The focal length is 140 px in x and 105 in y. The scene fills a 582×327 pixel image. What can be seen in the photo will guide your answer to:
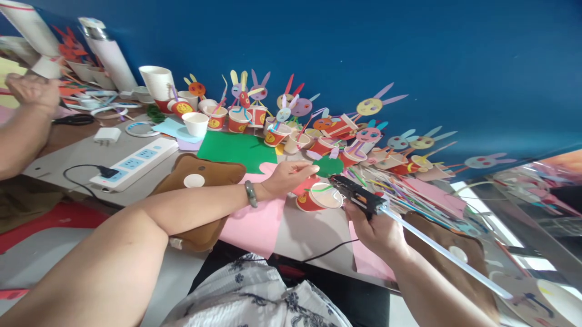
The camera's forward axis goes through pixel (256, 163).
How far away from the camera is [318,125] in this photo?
0.45 metres

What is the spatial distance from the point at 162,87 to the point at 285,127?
39.5cm

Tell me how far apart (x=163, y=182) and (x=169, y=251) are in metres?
0.75

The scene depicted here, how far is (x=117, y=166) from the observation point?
30.8 centimetres

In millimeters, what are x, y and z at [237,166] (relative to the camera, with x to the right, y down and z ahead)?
(-43, 9, 335)

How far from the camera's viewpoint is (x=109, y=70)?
44.4 cm

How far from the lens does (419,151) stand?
0.48 metres

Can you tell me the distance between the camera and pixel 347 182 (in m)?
0.22

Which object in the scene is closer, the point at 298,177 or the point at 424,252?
the point at 298,177

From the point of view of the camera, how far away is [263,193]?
255 mm

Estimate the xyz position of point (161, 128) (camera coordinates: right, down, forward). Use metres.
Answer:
(-0.291, -0.142, 0.446)

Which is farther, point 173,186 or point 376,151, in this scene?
point 376,151

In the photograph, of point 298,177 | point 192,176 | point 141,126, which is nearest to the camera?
point 298,177

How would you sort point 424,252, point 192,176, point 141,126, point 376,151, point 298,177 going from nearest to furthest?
point 298,177
point 192,176
point 424,252
point 141,126
point 376,151

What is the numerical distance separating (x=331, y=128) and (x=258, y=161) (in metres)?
0.26

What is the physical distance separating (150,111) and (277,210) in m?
0.53

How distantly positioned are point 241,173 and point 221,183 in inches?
2.13

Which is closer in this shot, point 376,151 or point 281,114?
point 281,114

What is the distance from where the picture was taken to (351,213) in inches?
8.82

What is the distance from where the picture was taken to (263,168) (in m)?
0.41

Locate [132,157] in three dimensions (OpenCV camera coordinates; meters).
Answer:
(-0.281, -0.018, 0.329)

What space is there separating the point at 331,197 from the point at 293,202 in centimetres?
9.9

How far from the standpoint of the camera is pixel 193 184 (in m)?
0.28
